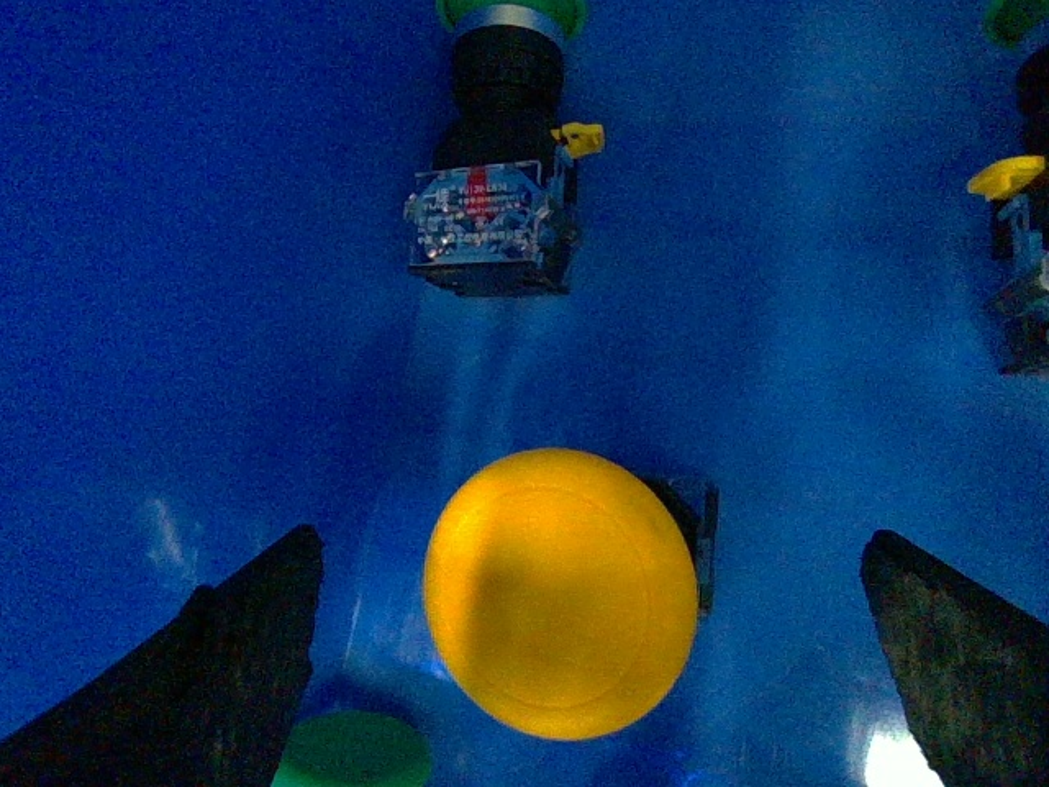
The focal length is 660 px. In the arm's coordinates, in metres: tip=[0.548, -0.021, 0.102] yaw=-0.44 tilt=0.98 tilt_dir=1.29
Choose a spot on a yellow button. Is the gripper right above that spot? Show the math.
Yellow button: pixel (563, 592)
Going straight down, the gripper lands at: (582, 538)
Error right in the image ≈ -0.002 m
Error up in the image ≈ -0.010 m
Image right, in the arm's axes = (cos(yaw), sin(yaw)) = (cos(-0.44), sin(-0.44)) = (0.905, -0.426)
Image up, in the arm's axes = (-sin(yaw), cos(yaw)) = (0.426, 0.905)
Move = error right * image right + error up * image up = -0.002 * (0.905, -0.426) + (-0.010) * (0.426, 0.905) = (-0.006, -0.008) m
New position = tip + move = (0.548, -0.021) + (-0.006, -0.008) = (0.542, -0.029) m
Length of the move = sqrt((-0.006)^2 + (-0.008)^2) = 0.010 m
Lined up (within 0.02 m)? 0.010 < 0.02, so yes
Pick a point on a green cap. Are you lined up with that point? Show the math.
Green cap: pixel (353, 750)
Going straight down, the gripper lands at: (582, 538)
Error right in the image ≈ -0.063 m
Error up in the image ≈ -0.034 m
Image right, in the arm's axes = (cos(yaw), sin(yaw)) = (cos(-0.44), sin(-0.44)) = (0.905, -0.426)
Image up, in the arm's axes = (-sin(yaw), cos(yaw)) = (0.426, 0.905)
Move = error right * image right + error up * image up = -0.063 * (0.905, -0.426) + (-0.034) * (0.426, 0.905) = (-0.071, -0.004) m
New position = tip + move = (0.548, -0.021) + (-0.071, -0.004) = (0.477, -0.025) m
Length of the move = sqrt((-0.071)^2 + (-0.004)^2) = 0.071 m
Lined up (within 0.02 m)? 0.071 >= 0.02, so no
